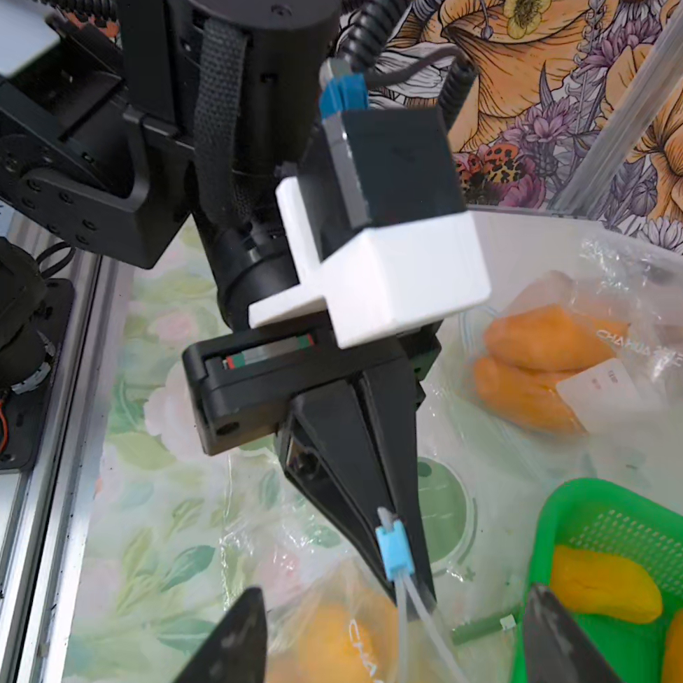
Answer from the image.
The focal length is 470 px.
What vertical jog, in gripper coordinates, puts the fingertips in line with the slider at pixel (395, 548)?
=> Down by 1.5 inches
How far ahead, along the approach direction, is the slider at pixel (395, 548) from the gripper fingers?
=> About 1.8 inches
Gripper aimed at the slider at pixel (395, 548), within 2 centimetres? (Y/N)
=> N
